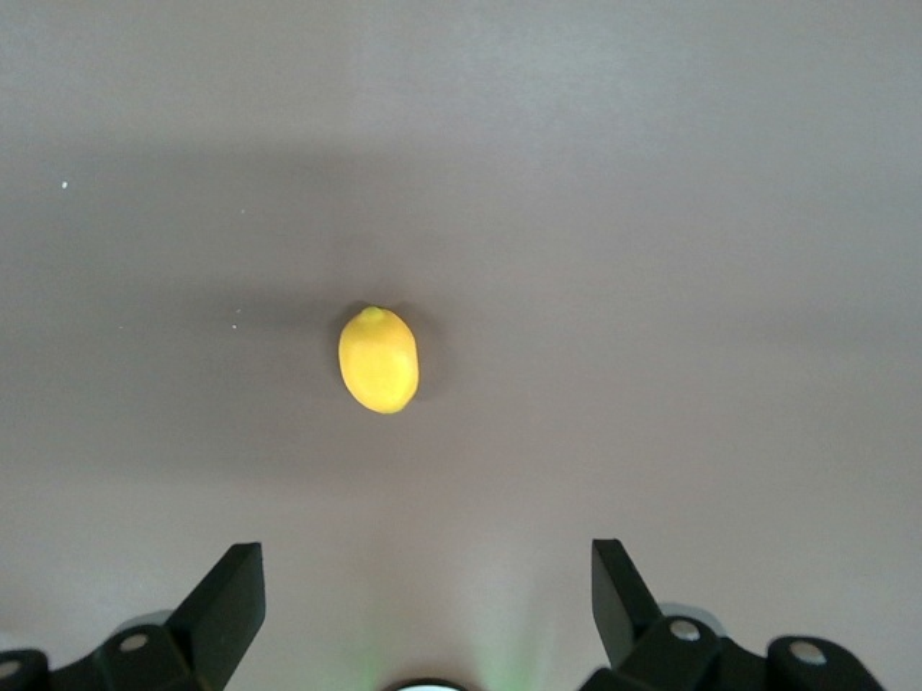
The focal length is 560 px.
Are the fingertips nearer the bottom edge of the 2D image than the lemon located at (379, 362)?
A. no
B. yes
B
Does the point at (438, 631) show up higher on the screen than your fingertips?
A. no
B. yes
A
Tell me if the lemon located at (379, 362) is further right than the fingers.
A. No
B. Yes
A
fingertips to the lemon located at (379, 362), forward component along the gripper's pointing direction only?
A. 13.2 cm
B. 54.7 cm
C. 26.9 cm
C
